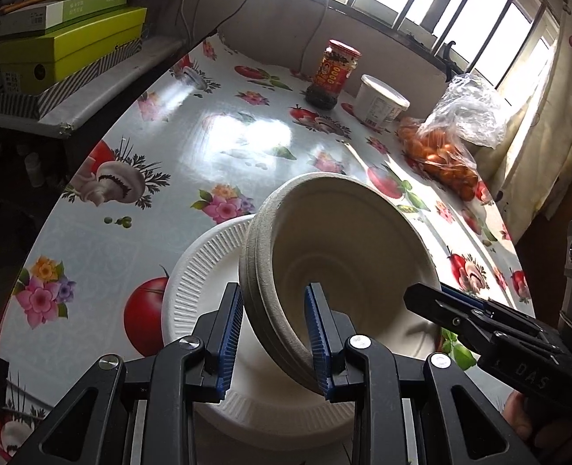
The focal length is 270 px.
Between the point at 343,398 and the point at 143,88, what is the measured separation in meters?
0.575

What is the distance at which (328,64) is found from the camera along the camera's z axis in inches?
16.50

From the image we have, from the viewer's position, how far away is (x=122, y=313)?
158mm

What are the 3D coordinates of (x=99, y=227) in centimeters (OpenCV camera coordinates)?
(-15.3, -0.3, 18.4)

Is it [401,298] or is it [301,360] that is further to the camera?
[401,298]

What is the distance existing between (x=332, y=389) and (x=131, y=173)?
251mm

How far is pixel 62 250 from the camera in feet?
0.517

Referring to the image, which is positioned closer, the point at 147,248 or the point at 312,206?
the point at 312,206

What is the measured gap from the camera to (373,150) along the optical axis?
1.484ft

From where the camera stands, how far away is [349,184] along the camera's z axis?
17.0cm

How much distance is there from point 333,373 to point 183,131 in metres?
0.307

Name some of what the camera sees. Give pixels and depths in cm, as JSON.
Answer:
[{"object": "white ribbed plate", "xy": [203, 275], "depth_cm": 18.0}, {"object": "jar", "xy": [335, 75], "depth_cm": 42.9}, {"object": "table", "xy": [185, 156], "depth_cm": 27.0}, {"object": "white tub", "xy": [381, 101], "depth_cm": 47.2}]

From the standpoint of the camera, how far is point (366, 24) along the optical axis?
0.524m

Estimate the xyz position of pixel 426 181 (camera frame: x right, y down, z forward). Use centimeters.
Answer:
(27.7, -9.8, 47.5)

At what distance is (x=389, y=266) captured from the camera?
0.598ft

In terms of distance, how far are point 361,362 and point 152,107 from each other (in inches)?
13.66

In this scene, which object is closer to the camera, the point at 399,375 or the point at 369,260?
the point at 399,375

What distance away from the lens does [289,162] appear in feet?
1.081
